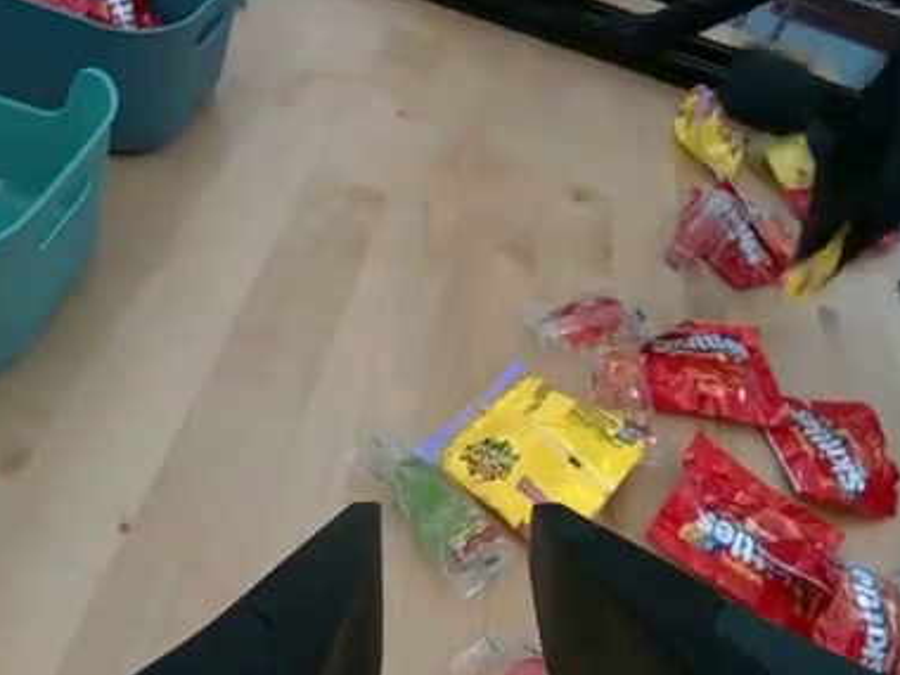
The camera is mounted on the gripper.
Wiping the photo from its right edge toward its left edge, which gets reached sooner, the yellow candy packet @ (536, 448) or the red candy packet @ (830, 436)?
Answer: The red candy packet.
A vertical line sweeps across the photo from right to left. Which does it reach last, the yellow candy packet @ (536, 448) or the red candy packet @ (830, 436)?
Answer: The yellow candy packet.
